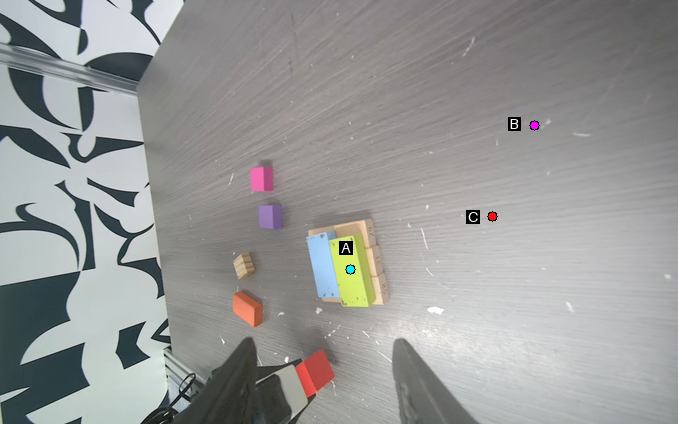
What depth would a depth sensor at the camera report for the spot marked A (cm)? 21.6 cm
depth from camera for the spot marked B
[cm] 15.2 cm
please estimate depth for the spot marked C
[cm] 17.0 cm
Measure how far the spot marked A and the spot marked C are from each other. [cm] 11.7 cm
